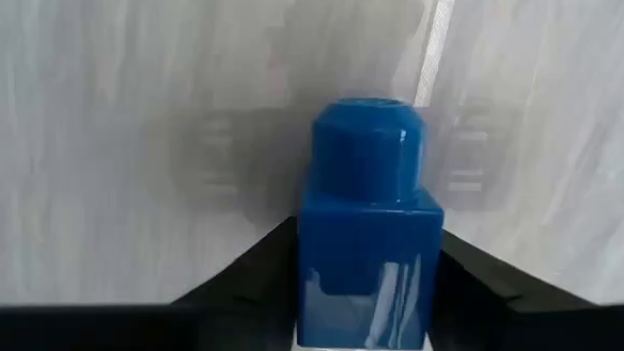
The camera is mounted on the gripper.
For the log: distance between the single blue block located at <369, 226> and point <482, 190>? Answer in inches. 1.8
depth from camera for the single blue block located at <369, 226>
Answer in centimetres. 7.2
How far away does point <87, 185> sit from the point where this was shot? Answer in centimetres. 10.3
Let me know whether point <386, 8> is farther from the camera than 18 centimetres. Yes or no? no
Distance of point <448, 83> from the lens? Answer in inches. 3.5
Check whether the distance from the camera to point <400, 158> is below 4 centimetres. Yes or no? no
